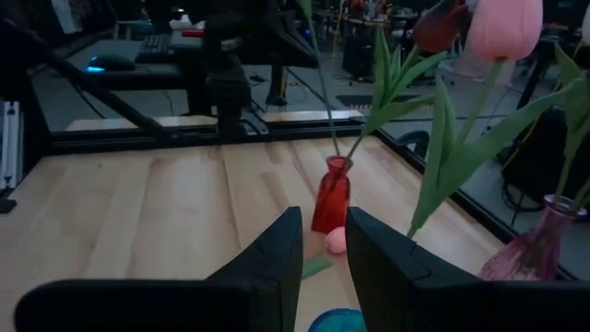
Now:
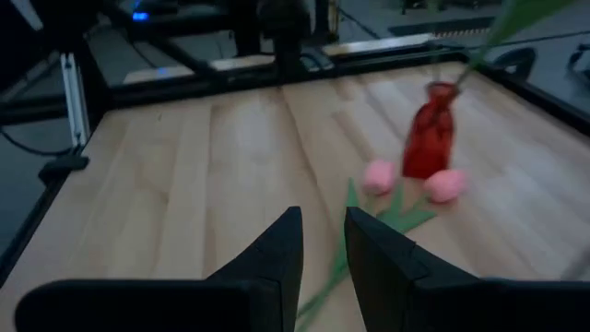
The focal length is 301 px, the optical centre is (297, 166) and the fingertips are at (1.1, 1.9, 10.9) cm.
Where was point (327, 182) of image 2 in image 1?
[247, 235]
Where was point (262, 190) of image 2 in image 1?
[187, 241]
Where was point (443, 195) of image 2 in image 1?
[339, 248]
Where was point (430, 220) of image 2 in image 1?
[326, 268]
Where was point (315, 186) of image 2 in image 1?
[236, 240]
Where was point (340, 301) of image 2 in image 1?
out of view
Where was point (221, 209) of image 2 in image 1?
[146, 257]
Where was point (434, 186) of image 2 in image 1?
[332, 240]
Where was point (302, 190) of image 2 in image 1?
[225, 242]
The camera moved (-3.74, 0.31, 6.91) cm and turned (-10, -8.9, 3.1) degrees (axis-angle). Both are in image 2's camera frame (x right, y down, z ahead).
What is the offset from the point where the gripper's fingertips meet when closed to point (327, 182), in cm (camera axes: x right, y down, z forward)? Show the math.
Match in image 1: (247, 235)
Lens distortion: small
With the camera's turn undone = (247, 235) rotated by (10, 8.9, -3.1) degrees = (297, 182)
Shift in x = 297 - 327 = -30 px
Pixels from centre = 297 - 297 = 0 px
Depth = (focal length * move right - pixels from centre * move ahead) / shift = (301 * (-3.74) - 0 * 6.91) / (-30) = (-1125.74 - 0) / (-30) = -1125.74 / (-30) = 37.5 cm
Right of the camera = (x - centre x) * depth / focal length = (327 - 297) * 37.5 / 301 = 3.7 cm
Down from the camera = (y - centre y) * depth / focal length = (182 - 166) * 37.5 / 301 = 2.0 cm
Offset = (right, down, depth) - fingertips = (3.7, 2.0, 37.5) - (1.1, 1.9, 10.9) = (2.6, 0.1, 26.6) cm
Between the fingers? no
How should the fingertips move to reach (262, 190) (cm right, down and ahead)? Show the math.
Match in image 1: (187, 241)
Lens distortion: small
With the camera's turn undone = (187, 241) rotated by (10, 8.9, -3.1) degrees = (242, 189)
Shift in x = 242 - 262 = -20 px
Pixels from centre = 242 - 297 = -55 px
Depth = (focal length * move right - pixels from centre * move ahead) / shift = (301 * (-3.74) - (-55) * 6.91) / (-20) = (-1125.74 - (-380.05)) / (-20) = -745.69 / (-20) = 37.3 cm
Right of the camera = (x - centre x) * depth / focal length = (262 - 297) * 37.3 / 301 = -4.3 cm
Down from the camera = (y - centre y) * depth / focal length = (190 - 166) * 37.3 / 301 = 3.0 cm
Offset = (right, down, depth) - fingertips = (-4.3, 3.0, 37.3) - (1.1, 1.9, 10.9) = (-5.4, 1.1, 26.4) cm
Between the fingers? no
